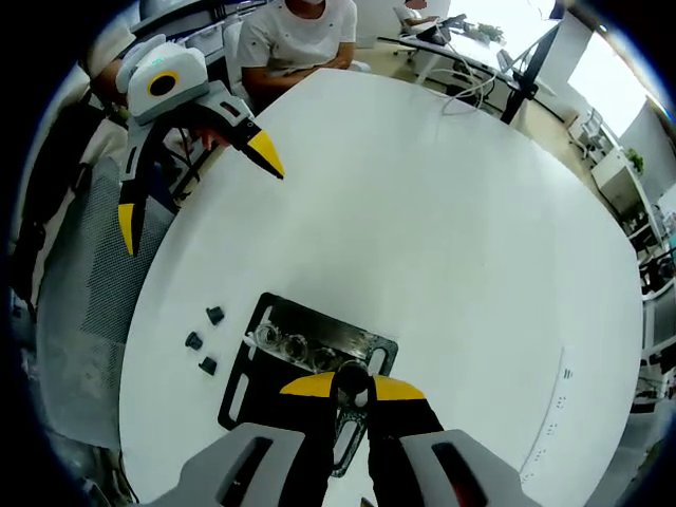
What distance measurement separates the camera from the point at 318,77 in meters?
0.367

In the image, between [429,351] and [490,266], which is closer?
[429,351]

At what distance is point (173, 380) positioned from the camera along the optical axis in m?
0.173

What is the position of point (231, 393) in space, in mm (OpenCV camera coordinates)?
(-114, 124, 172)

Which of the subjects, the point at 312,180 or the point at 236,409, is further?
the point at 312,180

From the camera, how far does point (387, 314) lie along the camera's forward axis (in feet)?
0.684

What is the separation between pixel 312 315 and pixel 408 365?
10.5cm

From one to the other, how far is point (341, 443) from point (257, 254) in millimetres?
210

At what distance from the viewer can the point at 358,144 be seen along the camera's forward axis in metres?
0.282

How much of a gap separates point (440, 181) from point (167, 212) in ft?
1.268

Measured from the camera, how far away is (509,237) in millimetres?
242

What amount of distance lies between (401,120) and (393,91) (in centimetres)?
12.5

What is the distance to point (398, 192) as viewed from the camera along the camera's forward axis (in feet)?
0.836

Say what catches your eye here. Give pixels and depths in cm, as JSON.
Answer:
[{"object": "dark rubber stopper", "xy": [354, 388], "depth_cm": 10.8}]

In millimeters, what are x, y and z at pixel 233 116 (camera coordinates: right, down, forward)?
(-106, -139, 152)

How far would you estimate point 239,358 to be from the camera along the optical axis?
7.29 inches

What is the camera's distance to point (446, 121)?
320 mm
